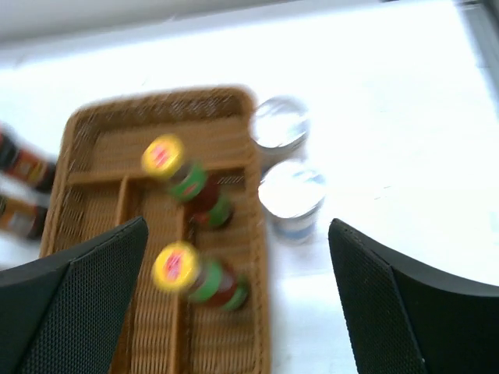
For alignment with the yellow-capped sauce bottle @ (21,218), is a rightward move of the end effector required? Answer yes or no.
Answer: no
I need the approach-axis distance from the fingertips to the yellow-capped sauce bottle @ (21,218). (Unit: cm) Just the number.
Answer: 14.7
